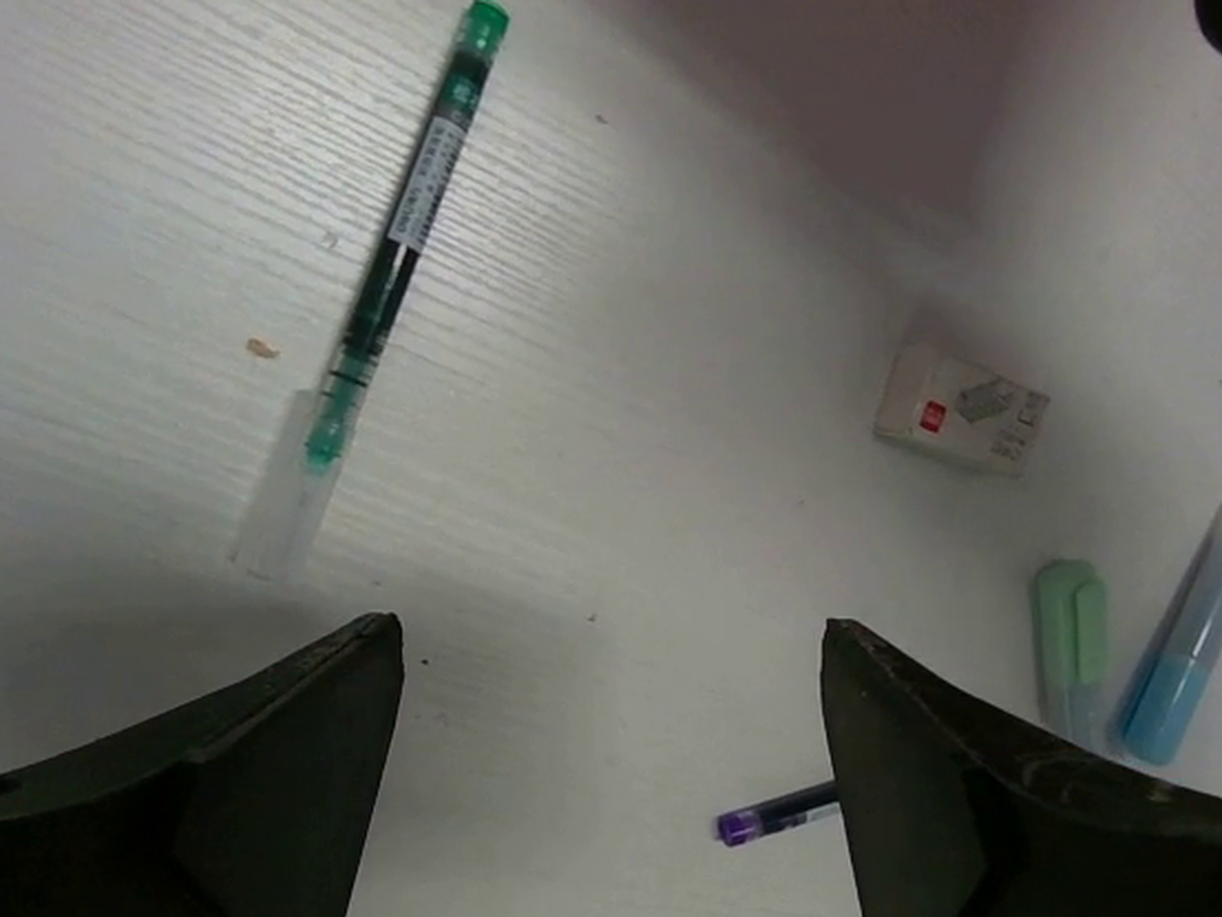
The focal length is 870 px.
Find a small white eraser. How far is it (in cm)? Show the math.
Position in the image: (955, 409)
Endpoints: (944, 457), (978, 366)
Apparent size = √((978 - 944)² + (457 - 366)²) = 97 px
Physical size ≈ 3.0 cm
Depth = focal length × physical size / apparent size = 870 × 3.0 / 97 = 26.9 cm
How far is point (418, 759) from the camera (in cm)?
23.5
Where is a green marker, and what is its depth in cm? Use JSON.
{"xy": [288, 509], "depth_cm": 20.7}
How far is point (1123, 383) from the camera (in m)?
0.321
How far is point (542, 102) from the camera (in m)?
0.212
